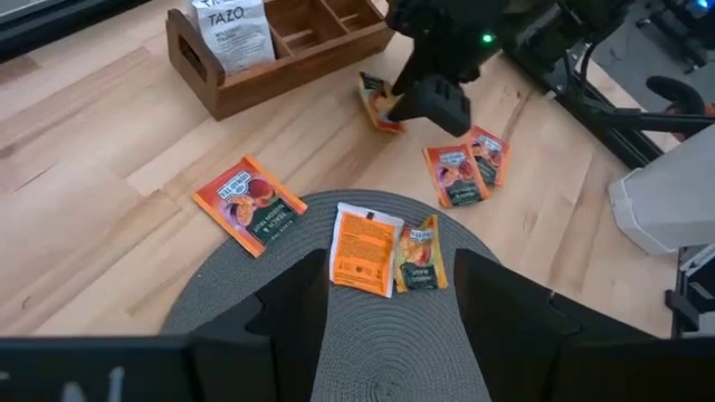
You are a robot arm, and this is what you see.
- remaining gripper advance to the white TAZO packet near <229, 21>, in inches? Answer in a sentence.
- Counting only the direction the gripper points, the white TAZO packet near <229, 21> is ahead of the jaw tips by 9.7 in.
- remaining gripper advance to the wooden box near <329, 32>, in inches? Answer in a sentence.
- Counting only the direction the gripper points, the wooden box near <329, 32> is ahead of the jaw tips by 13.5 in.
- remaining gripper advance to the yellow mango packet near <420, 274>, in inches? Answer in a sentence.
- Counting only the direction the gripper points, the yellow mango packet near <420, 274> is ahead of the jaw tips by 8.4 in.
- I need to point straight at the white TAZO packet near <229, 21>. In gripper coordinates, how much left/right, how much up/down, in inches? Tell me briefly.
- It's 4.9 in left and 3.8 in up.
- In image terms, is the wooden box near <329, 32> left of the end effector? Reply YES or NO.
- YES
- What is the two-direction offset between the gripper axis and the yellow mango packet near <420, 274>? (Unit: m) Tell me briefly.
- Move the gripper 0.048 m right and 0.129 m down.
